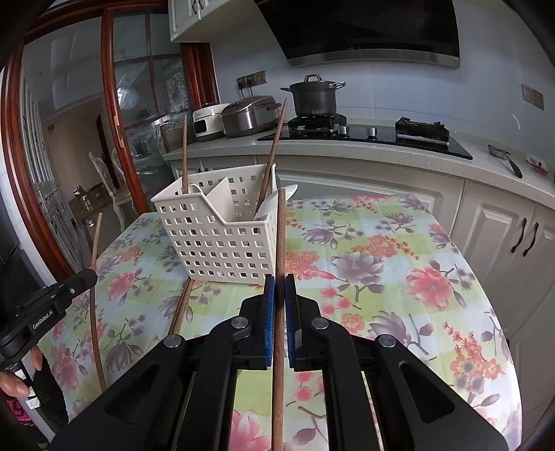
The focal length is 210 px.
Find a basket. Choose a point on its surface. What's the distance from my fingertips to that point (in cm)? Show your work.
Where the fingertips would meet: pixel (280, 288), depth ≈ 12.9 cm
Basket: pixel (218, 241), depth ≈ 25.9 cm
Ahead = object depth - fingertip depth = 25.9 - 12.9 = 13.0 cm
Right of the fingertips ≈ -7.6 cm
Down from the fingertips ≈ -2.1 cm
Straight-line distance = √(ahead² + right² + down²) = √(13.0² + (-7.6)² + (-2.1)²) = 15.2 cm
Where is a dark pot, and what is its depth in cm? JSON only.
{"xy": [313, 96], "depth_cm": 74.9}
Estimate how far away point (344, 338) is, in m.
0.069
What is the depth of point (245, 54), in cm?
110.4
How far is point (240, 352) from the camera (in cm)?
6.7
